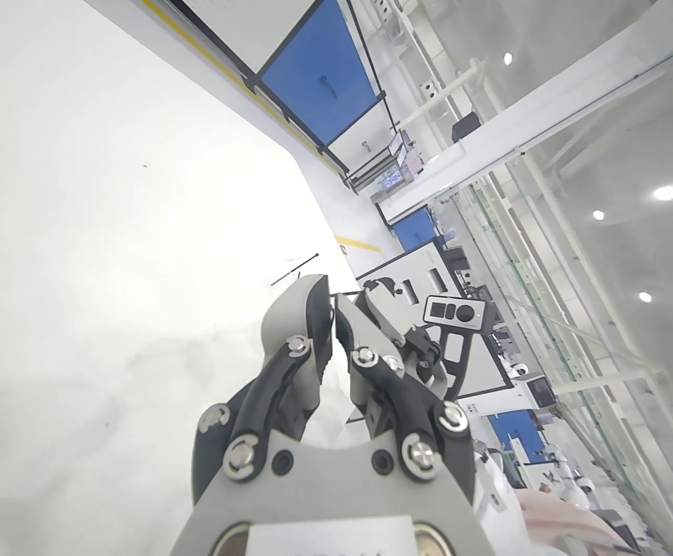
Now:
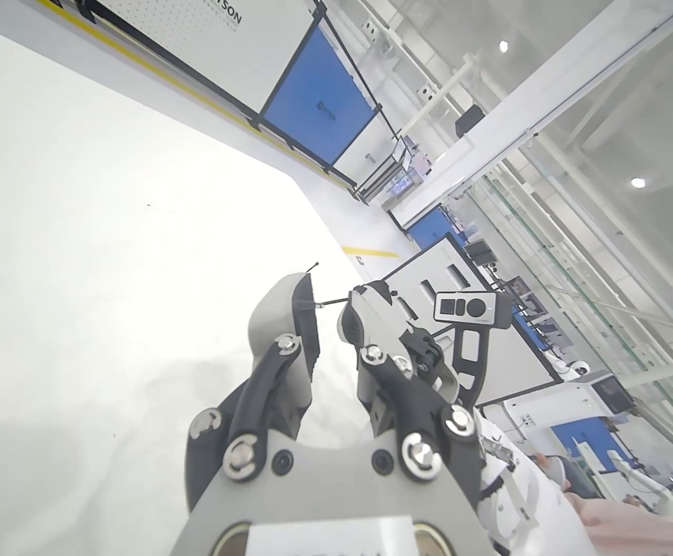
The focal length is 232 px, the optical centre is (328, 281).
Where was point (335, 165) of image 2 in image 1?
[330, 147]
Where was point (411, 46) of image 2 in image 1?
[422, 36]
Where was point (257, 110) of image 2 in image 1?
[255, 70]
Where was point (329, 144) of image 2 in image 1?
[327, 124]
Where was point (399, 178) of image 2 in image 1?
[391, 173]
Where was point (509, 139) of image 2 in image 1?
[499, 153]
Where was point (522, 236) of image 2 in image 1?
[493, 248]
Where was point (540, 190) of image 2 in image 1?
[516, 207]
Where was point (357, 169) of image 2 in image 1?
[351, 155]
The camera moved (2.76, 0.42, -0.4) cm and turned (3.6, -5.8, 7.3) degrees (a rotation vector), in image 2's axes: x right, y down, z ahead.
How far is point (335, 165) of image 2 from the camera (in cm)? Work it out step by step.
Same point in image 1: (330, 147)
Lens distortion: small
Corrected for the turn = (330, 147) rotated by (-3.6, 5.8, -7.3) degrees = (337, 165)
Disparity in x = 337 − 335 = 2 px, too small to triangulate
Depth by eye ≈ 259.4 cm
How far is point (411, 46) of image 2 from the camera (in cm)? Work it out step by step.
Same point in image 1: (422, 36)
Lens distortion: small
Corrected for the turn = (422, 36) rotated by (-3.6, 5.8, -7.3) degrees = (413, 46)
Disparity in x = 413 − 411 = 2 px, too small to triangulate
Depth by eye ≈ 365.6 cm
